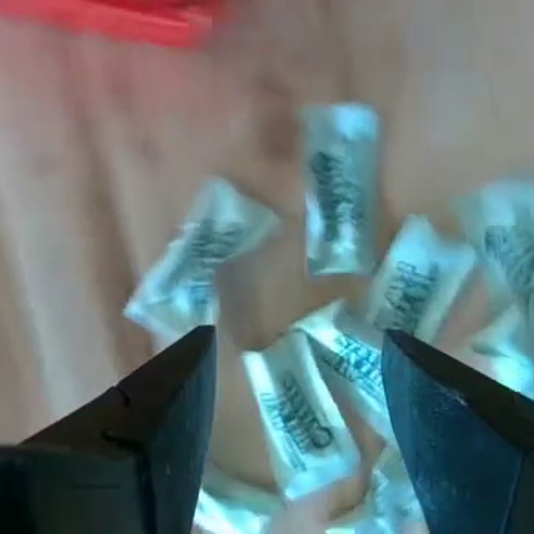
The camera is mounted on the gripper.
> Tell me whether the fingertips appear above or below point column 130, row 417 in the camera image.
The fingertips appear above point column 130, row 417 in the camera image.
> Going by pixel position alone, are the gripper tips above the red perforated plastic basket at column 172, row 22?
No.
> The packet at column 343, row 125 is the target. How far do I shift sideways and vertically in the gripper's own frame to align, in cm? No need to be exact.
It's 2 cm right and 5 cm up.
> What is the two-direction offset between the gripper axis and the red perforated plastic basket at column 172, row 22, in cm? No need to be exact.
It's 4 cm left and 8 cm up.
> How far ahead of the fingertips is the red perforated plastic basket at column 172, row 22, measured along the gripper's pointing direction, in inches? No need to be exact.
Approx. 3 in.
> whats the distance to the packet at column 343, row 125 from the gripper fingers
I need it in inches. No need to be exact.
Something like 4 in.
